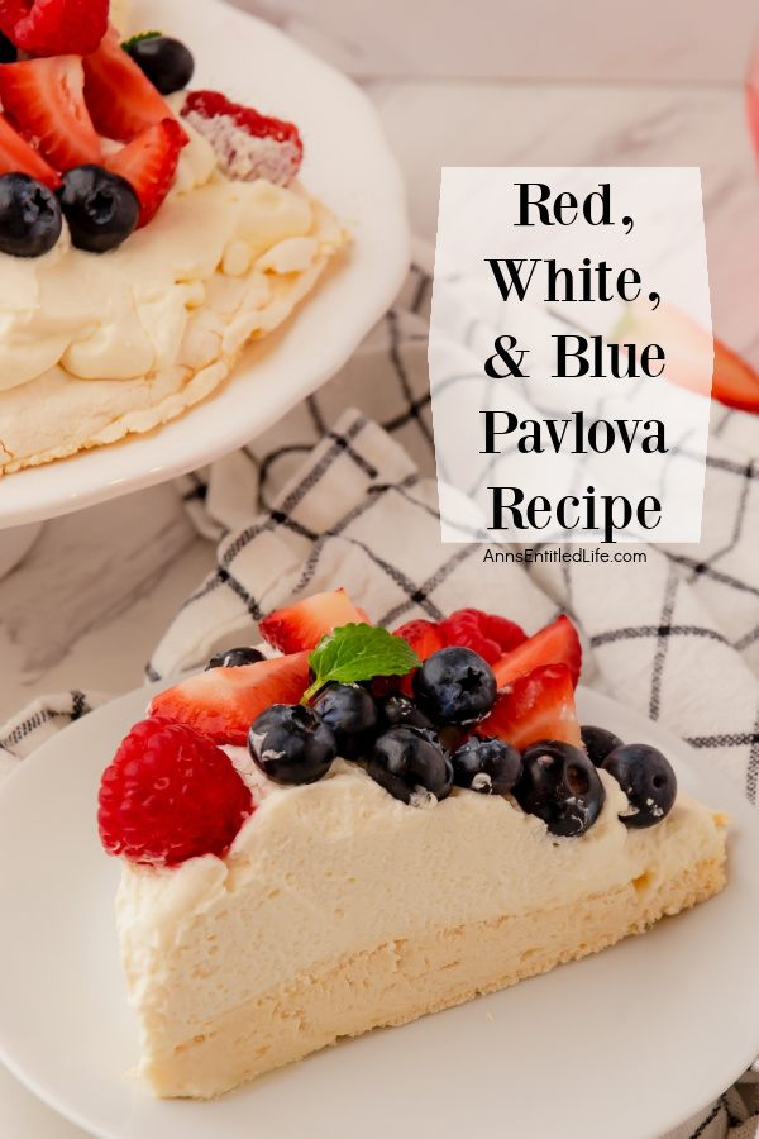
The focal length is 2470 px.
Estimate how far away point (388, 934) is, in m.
0.418
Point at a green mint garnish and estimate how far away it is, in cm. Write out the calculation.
Pixel: (358, 657)
Edge pixels: (310, 665), (411, 648)
Size in the image = √((411 − 310)² + (665 − 648)²) = 102 px
Real size ≈ 1.7 cm
Distance = focal length × real size / size in the image = 2470 × 1.7 / 102 = 41.2 cm
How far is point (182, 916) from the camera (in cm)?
39.2
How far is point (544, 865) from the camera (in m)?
0.420
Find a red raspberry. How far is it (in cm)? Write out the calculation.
Pixel: (170, 796)
Edge pixels: (99, 799), (249, 792)
Size in the image = √((249 − 99)² + (799 − 792)²) = 150 px
Real size ≈ 2.4 cm
Distance = focal length × real size / size in the image = 2470 × 2.4 / 150 = 39.5 cm
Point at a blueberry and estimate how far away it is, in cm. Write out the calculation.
Pixel: (561, 787)
Edge pixels: (531, 744), (587, 829)
Size in the image = √((587 − 531)² + (829 − 744)²) = 102 px
Real size ≈ 1.7 cm
Distance = focal length × real size / size in the image = 2470 × 1.7 / 102 = 41.2 cm
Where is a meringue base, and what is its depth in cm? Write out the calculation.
Pixel: (414, 981)
Edge pixels: (146, 1072), (722, 870)
Size in the image = √((722 − 146)² + (1072 − 870)²) = 610 px
Real size ≈ 10.3 cm
Distance = focal length × real size / size in the image = 2470 × 10.3 / 610 = 41.7 cm
